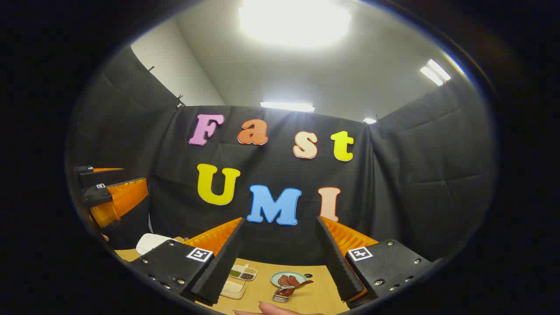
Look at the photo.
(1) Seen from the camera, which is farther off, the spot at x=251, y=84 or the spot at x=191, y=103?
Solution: The spot at x=251, y=84, it's more distant.
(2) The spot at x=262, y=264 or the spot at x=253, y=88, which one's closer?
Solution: The nearer one is the spot at x=262, y=264.
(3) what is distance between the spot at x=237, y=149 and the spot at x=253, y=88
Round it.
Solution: Best guess: 224 cm.
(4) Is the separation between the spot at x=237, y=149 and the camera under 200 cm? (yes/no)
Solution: Yes.
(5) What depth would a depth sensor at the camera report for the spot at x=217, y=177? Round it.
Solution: 93 cm, roughly.
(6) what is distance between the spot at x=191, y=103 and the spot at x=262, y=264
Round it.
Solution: Approximately 283 cm.
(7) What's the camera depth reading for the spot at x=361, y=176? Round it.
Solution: Around 98 cm.
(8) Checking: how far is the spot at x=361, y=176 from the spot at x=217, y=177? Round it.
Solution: Close to 109 cm.
